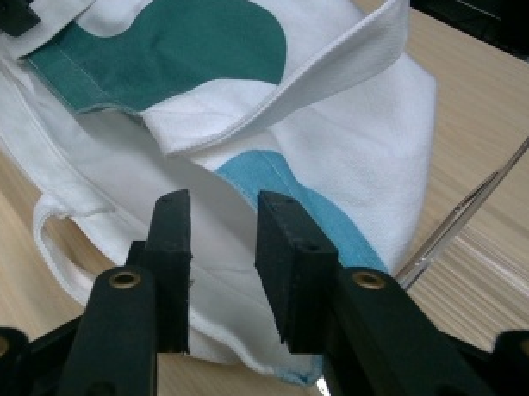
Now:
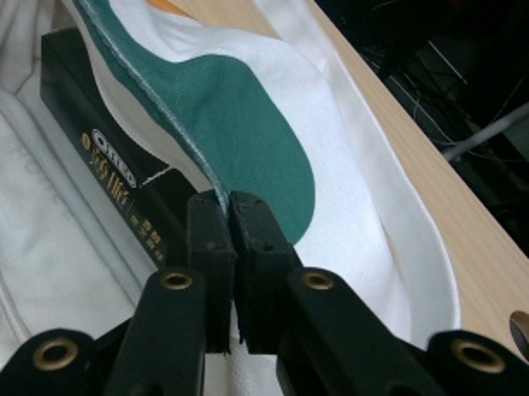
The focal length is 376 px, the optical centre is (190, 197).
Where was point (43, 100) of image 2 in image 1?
hidden
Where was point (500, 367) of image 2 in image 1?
on the gripper
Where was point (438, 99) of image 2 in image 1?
hidden
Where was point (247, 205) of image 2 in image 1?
on the gripper
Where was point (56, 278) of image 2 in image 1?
[102, 142]
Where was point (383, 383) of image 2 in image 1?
on the gripper
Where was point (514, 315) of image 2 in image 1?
out of view
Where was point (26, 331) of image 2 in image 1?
[84, 168]
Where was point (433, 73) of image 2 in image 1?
[460, 23]
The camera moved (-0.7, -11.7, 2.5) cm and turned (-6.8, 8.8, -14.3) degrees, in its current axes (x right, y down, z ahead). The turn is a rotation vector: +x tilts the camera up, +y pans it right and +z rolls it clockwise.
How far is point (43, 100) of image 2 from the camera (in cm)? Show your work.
In image 1: hidden, so can't triangulate
Depth by eye ≈ 24.5 cm
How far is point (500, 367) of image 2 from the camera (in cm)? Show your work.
In image 1: it moves with the camera, so can't triangulate
Depth by eye ≈ 5.3 cm
